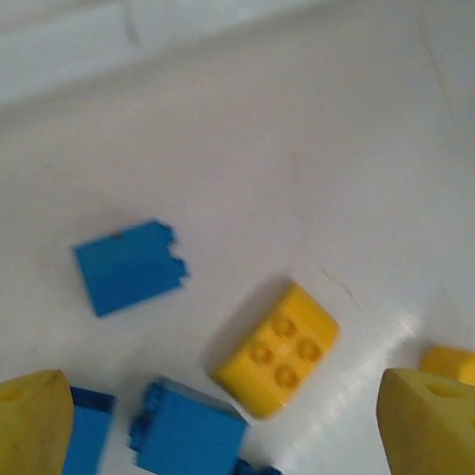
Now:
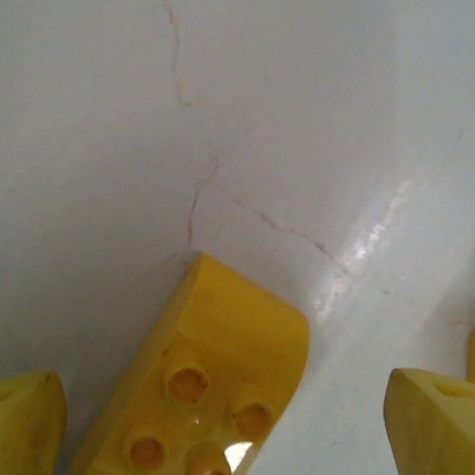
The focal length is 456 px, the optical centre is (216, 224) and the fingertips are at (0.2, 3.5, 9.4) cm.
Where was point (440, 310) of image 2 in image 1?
[407, 342]
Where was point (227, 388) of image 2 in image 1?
[302, 335]
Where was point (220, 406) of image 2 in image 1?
[298, 342]
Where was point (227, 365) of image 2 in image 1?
[303, 325]
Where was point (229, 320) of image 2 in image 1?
[306, 307]
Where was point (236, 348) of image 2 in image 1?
[308, 319]
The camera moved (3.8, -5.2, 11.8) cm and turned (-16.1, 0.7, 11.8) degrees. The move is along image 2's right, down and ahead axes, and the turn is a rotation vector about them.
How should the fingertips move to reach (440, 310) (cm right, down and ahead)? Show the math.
In image 1: (407, 342)
Lens distortion: small
Corrected for the turn = (407, 342) rotated by (16.1, -0.7, -11.8) degrees = (403, 172)
Shift in y = 172 - 310 = -138 px
Pixels from centre = 172 - 224 = -52 px
Depth = (focal length * move down - pixels from centre * move ahead) / shift = (456 * (-5.2) - (-52) * 11.8) / (-138) = (-2371.2 - (-613.6)) / (-138) = -1757.6 / (-138) = 12.7 cm
Right of the camera = (x - centre x) * depth / focal length = (440 - 216) * 12.7 / 456 = 6.2 cm
Down from the camera = (y - centre y) * depth / focal length = (310 - 224) * 12.7 / 456 = 2.4 cm
From the fingertips = (right, down, depth) - fingertips = (6.2, 2.4, 12.7) - (0.2, 3.5, 9.4) = (6.0, -1.1, 3.3) cm
Would closing now pinch that exact spot? no
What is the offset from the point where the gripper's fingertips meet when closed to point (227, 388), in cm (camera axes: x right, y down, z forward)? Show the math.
In image 1: (302, 335)
Lens distortion: small
Corrected for the turn = (302, 335) rotated by (16.1, -0.7, -11.8) degrees = (302, 187)
Shift in y = 187 - 388 = -201 px
Pixels from centre = 187 - 224 = -37 px
Depth = (focal length * move down - pixels from centre * move ahead) / shift = (456 * (-5.2) - (-37) * 11.8) / (-201) = (-2371.2 - (-436.6)) / (-201) = -1934.6 / (-201) = 9.6 cm
Right of the camera = (x - centre x) * depth / focal length = (227 - 216) * 9.6 / 456 = 0.2 cm
Down from the camera = (y - centre y) * depth / focal length = (388 - 224) * 9.6 / 456 = 3.5 cm
From the fingertips = (right, down, depth) - fingertips = (0.2, 3.5, 9.6) - (0.2, 3.5, 9.4) = (0.0, 0.0, 0.2) cm
Would closing now pinch that exact spot? yes
